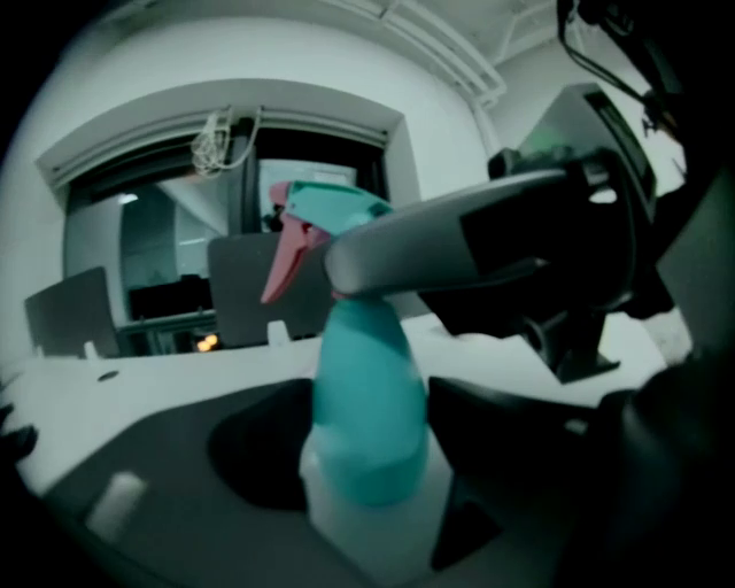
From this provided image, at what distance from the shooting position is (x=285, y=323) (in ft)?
1.18

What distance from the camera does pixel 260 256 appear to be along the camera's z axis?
0.32 metres

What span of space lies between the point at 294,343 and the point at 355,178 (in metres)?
1.18

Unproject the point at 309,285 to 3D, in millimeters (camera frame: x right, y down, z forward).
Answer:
(-135, -23, 374)

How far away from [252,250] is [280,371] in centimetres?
24.9

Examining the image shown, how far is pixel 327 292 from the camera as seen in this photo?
1.289 feet

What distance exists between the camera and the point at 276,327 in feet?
1.14

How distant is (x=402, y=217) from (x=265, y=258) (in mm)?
357

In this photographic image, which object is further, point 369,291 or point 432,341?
point 432,341

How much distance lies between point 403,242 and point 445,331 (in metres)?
0.37

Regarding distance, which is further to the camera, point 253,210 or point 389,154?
point 389,154

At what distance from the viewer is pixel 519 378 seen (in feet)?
0.56

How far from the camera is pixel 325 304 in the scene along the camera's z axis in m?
0.39

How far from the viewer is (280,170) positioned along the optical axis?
84.9cm

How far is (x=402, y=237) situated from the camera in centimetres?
6.5

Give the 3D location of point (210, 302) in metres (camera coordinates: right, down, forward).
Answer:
(-1.087, 0.049, 0.937)

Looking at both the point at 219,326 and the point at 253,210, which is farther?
the point at 253,210

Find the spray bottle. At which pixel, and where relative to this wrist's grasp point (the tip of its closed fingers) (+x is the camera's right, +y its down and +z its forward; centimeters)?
(365, 380), offset (-0.9, -2.5, -5.6)
